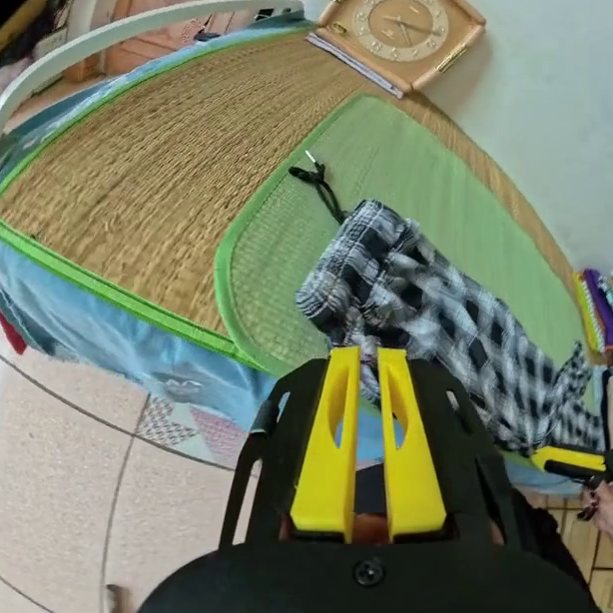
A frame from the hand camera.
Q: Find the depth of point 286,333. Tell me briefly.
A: Approximately 9.0 inches.
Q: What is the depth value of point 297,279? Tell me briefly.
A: 10.0 inches from the camera.
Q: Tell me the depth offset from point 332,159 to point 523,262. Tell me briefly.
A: Estimated 7.9 inches.
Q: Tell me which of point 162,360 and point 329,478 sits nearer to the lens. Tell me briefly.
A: Point 329,478 is the nearer one.
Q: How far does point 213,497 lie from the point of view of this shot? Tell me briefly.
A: Approximately 20.9 inches.
